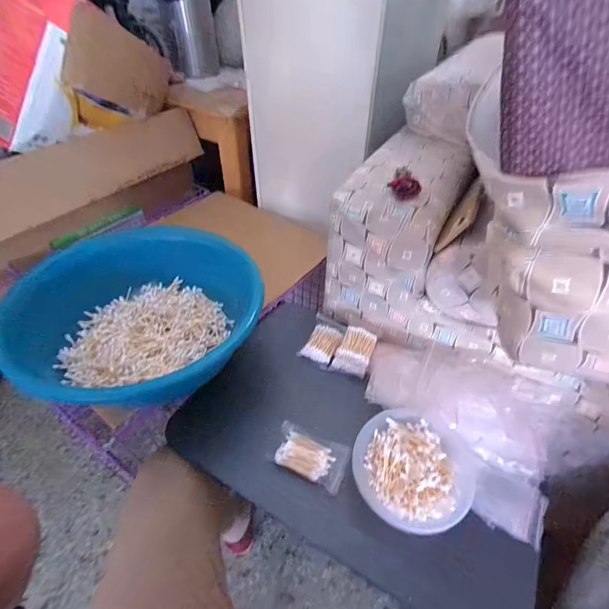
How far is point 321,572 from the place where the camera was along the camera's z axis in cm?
80.1

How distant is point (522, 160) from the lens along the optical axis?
30.1 cm

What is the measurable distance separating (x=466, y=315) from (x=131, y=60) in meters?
0.949

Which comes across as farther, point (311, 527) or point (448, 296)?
point (311, 527)

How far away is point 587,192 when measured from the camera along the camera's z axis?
27.4 cm

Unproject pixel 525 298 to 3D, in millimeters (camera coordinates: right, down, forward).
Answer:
(235, -5, 353)

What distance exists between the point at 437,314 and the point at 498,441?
22.7cm

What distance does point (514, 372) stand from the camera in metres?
0.592

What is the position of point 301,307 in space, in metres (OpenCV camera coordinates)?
(-0.005, 0.011, 0.856)

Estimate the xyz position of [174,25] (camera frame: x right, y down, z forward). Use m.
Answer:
(-0.387, -0.838, 1.088)

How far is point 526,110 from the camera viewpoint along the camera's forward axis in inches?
10.97

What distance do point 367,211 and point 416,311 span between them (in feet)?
0.666

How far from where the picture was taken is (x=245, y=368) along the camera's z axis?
78.7 cm

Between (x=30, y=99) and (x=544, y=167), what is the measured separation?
35.20 inches

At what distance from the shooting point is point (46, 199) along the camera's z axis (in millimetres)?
1003

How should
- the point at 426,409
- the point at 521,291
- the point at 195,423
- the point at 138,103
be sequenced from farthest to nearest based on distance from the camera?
the point at 138,103 > the point at 195,423 > the point at 426,409 > the point at 521,291

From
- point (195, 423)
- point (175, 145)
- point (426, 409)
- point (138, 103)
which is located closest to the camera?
point (426, 409)

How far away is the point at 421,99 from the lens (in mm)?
710

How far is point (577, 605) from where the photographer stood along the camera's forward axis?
20.71 inches

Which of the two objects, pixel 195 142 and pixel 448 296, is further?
pixel 195 142

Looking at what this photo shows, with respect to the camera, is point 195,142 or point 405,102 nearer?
point 405,102

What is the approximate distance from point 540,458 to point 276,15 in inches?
38.95

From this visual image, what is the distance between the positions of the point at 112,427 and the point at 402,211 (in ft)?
1.900
